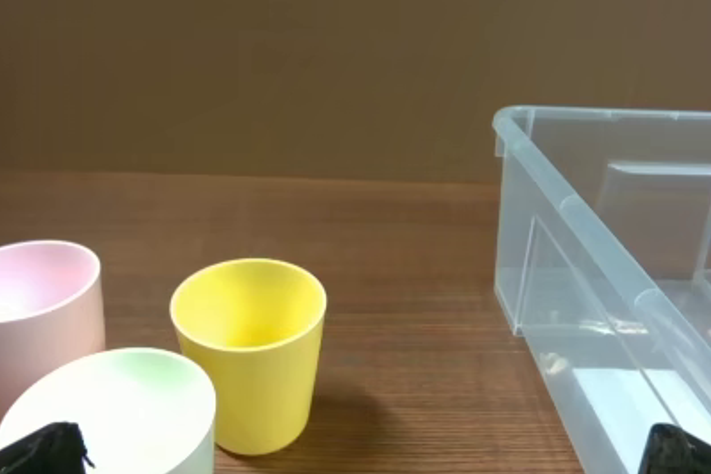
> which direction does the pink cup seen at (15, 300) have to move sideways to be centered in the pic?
Right
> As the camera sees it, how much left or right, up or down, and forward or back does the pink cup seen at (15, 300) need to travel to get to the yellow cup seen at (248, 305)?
5.0 inches to the right, then 0.2 inches down, then 0.5 inches forward
